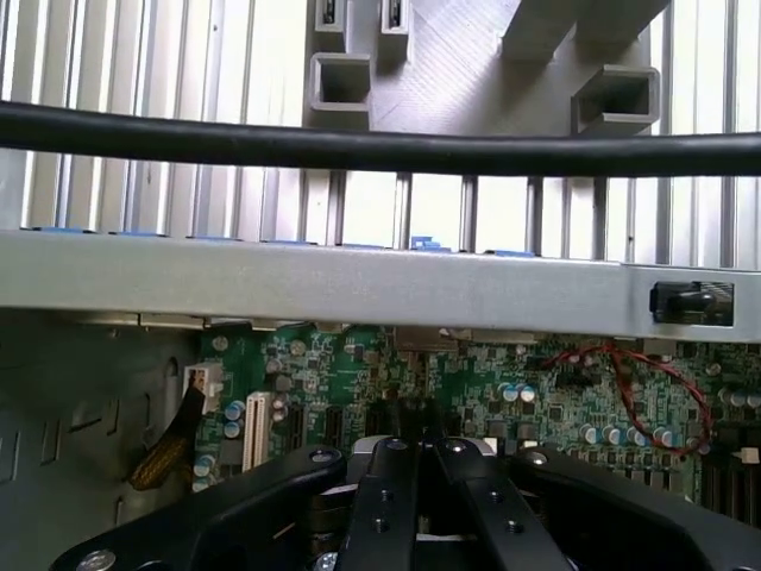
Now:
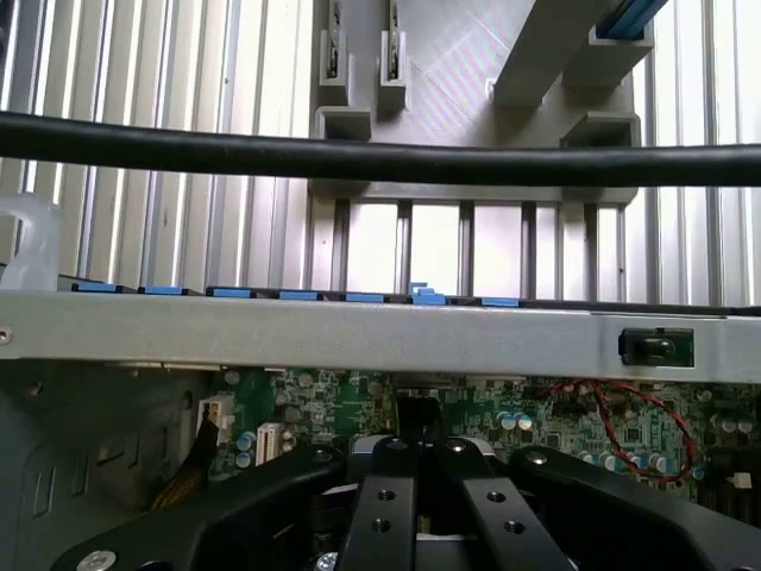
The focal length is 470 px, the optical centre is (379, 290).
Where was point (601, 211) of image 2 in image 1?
[611, 179]
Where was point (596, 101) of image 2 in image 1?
[611, 55]
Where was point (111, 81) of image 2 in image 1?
[88, 24]
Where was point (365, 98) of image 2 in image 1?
[364, 44]
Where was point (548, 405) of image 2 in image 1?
[552, 376]
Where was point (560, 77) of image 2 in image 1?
[574, 30]
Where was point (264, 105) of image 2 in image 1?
[255, 52]
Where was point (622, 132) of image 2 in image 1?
[639, 87]
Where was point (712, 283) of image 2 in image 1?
[724, 250]
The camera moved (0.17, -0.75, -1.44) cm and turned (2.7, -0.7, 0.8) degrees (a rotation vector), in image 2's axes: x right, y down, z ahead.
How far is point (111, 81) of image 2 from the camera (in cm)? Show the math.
In image 1: (88, 24)
Lens distortion: small
Corrected for the turn = (88, 24) rotated by (-2.7, 0.7, -0.8) degrees = (99, 58)
Parallax in y = 58 - 81 = -23 px
Pixels from centre = 58 - 290 = -232 px
Depth = (focal length * move down - pixels from centre * move ahead) / parallax = (470 * (-0.75) - (-232) * (-1.44)) / (-23) = (-352.5 - 334.08) / (-23) = -686.58 / (-23) = 29.9 cm
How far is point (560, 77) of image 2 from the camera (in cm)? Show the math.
In image 1: (574, 30)
Lens distortion: small
Corrected for the turn = (574, 30) rotated by (-2.7, 0.7, -0.8) degrees = (572, 54)
Parallax in y = 54 - 77 = -23 px
Pixels from centre = 54 - 290 = -236 px
Depth = (focal length * move down - pixels from centre * move ahead) / parallax = (470 * (-0.75) - (-236) * (-1.44)) / (-23) = (-352.5 - 339.84) / (-23) = -692.34 / (-23) = 30.1 cm
